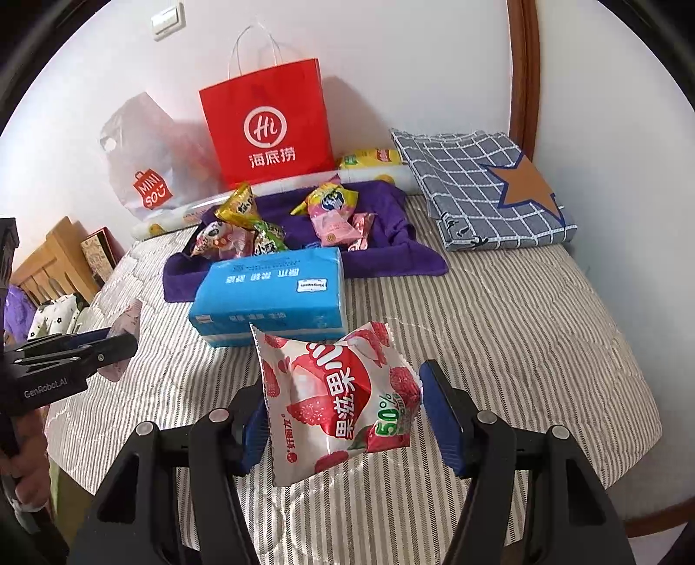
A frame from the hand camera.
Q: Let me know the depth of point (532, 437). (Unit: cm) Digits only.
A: 6.3
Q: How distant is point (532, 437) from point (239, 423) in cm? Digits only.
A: 9.3
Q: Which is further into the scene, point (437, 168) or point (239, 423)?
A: point (437, 168)
